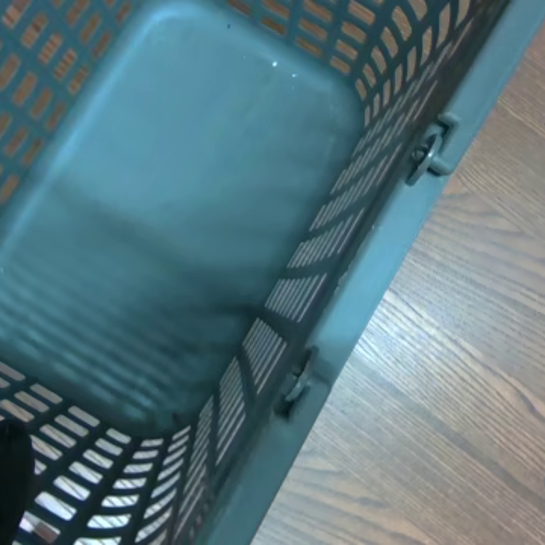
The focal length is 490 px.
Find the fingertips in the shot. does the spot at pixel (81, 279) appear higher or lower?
higher
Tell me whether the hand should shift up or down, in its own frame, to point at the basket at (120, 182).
down
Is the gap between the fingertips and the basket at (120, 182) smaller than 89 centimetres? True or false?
true
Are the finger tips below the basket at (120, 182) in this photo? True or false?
true
